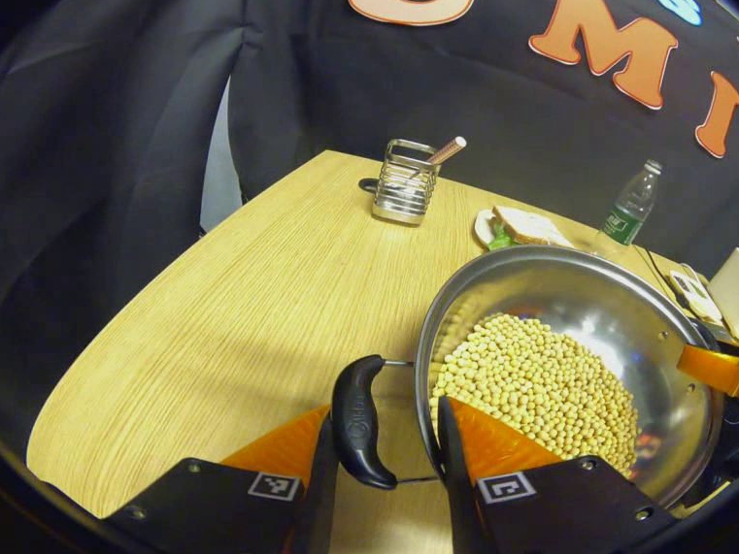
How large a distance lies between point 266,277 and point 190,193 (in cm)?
46.8

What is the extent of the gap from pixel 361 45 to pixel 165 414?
2.506ft

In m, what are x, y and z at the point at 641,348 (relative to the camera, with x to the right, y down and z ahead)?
(0.260, 0.087, 0.207)

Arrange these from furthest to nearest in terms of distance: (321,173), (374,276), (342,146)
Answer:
(342,146)
(321,173)
(374,276)

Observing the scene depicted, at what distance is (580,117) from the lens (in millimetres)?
481

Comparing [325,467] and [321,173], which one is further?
[321,173]

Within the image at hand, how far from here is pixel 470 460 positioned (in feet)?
0.28

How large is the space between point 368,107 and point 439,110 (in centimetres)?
16.3

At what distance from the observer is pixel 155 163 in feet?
1.51

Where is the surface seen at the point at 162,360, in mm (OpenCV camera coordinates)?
(-148, 70, 178)

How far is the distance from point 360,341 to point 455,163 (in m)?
0.59

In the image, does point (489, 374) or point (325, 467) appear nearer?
point (325, 467)

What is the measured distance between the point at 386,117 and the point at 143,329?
662 millimetres

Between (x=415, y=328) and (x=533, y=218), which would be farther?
(x=533, y=218)

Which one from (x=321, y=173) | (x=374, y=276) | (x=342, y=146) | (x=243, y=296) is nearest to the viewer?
(x=243, y=296)

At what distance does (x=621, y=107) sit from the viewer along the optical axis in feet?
1.39

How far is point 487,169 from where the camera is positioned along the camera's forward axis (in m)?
0.64

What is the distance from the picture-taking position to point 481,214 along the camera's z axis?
17.92 inches

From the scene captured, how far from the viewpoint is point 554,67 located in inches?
16.45

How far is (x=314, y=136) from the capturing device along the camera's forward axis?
2.281ft

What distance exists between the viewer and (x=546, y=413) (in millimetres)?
182

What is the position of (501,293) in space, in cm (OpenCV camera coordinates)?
(11.0, 1.7, 24.3)

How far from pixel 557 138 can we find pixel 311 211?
0.58 metres
